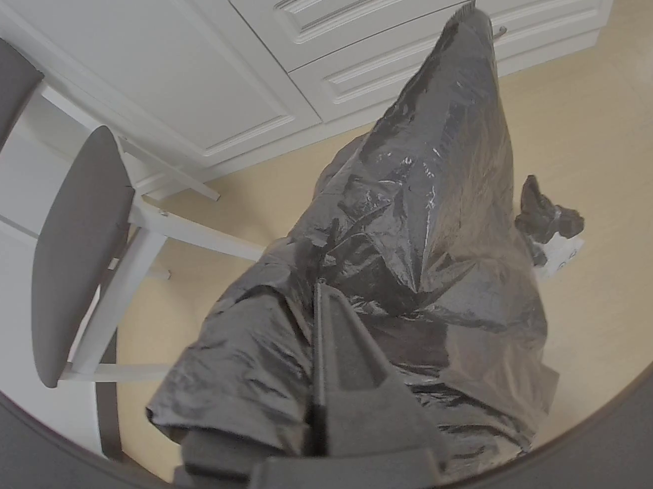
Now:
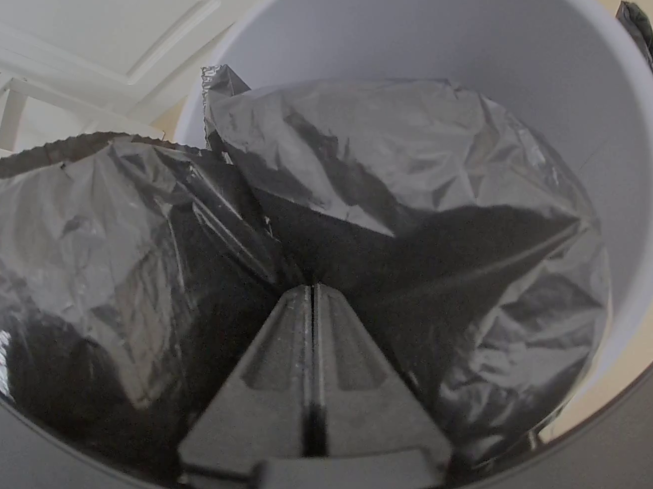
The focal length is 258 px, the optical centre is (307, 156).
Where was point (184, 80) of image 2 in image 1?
[244, 159]
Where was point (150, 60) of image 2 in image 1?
[227, 143]
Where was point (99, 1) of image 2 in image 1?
[209, 101]
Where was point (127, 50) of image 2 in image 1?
[213, 134]
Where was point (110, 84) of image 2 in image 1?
[188, 153]
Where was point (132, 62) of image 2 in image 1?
[213, 142]
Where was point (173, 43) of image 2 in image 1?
[250, 136]
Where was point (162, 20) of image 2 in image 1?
[249, 121]
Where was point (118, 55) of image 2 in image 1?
[205, 136]
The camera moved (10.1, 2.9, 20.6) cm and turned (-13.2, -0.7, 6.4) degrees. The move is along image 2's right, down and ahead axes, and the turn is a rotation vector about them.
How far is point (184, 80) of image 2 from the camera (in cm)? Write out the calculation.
Match in image 1: (244, 159)
Lens distortion: too large to triangulate
Depth by eye ≈ 54.7 cm
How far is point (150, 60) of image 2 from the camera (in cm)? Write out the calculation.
Match in image 1: (227, 143)
Lens distortion: too large to triangulate
Depth by eye ≈ 45.8 cm
